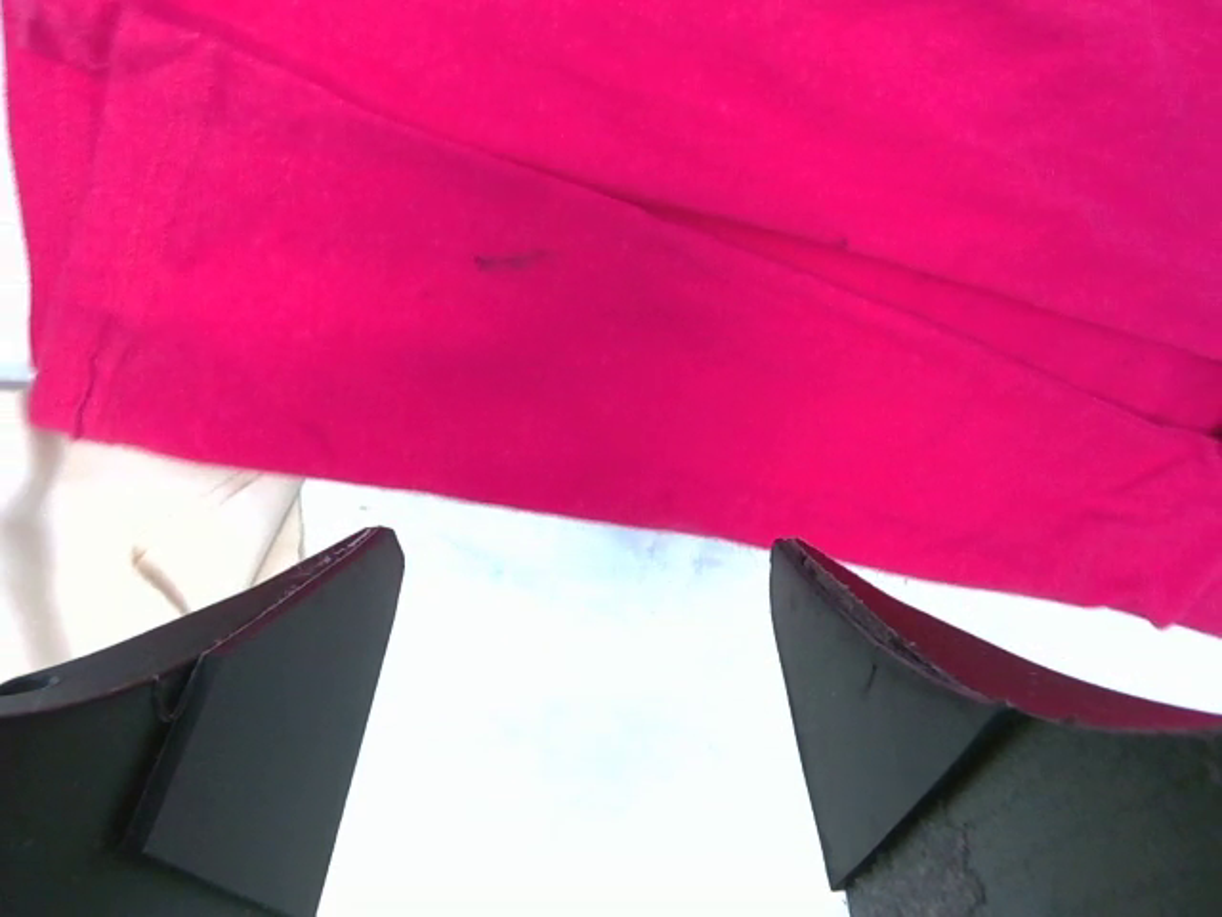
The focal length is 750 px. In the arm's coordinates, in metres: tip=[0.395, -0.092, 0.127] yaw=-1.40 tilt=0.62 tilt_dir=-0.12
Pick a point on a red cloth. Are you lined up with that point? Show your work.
Red cloth: at (854, 277)
Spot straight below the gripper: (533, 427)
Offset right in the image ≈ 0.110 m
Offset up in the image ≈ 0.048 m
Image right, in the arm's axes = (cos(yaw), sin(yaw)) = (cos(-1.40), sin(-1.40)) = (0.170, -0.985)
Image up, in the arm's axes = (-sin(yaw), cos(yaw)) = (0.985, 0.170)
Move = offset right × image right + offset up × image up = 0.110 × (0.170, -0.985) + 0.048 × (0.985, 0.170) = (0.066, -0.100) m
Target = tip + move = (0.395, -0.092) + (0.066, -0.100) = (0.461, -0.192) m
Length of the move = √(0.066² + (-0.100)²) = 0.120 m
Lined up (within 0.02 m)? 0.120 ≥ 0.02, so no
